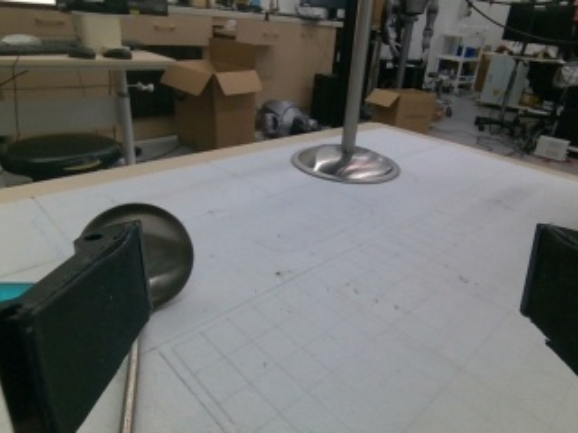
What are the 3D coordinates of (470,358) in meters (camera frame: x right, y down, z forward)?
(0.108, 0.084, 0.230)

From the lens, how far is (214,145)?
92.91 inches

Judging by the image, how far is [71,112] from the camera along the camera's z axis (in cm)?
177.8

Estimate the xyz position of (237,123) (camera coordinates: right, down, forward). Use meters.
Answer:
(-0.309, -0.560, 2.361)

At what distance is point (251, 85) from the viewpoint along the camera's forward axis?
2.240 metres

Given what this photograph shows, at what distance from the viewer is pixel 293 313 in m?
0.257

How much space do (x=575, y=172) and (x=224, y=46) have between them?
2.574m

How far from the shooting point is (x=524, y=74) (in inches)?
148.66

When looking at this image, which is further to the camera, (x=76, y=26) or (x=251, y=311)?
(x=76, y=26)

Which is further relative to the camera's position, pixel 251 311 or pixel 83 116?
pixel 83 116

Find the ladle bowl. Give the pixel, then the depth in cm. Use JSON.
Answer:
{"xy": [158, 246], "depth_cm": 25.0}

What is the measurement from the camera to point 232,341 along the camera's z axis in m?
0.231

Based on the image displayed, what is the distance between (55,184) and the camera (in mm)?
415

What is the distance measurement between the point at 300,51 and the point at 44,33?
1727mm

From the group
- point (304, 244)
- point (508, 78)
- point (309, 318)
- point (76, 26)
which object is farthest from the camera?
point (508, 78)

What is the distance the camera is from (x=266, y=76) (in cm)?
288.5

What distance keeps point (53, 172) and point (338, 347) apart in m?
1.055

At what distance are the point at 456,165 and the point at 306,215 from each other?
0.311m
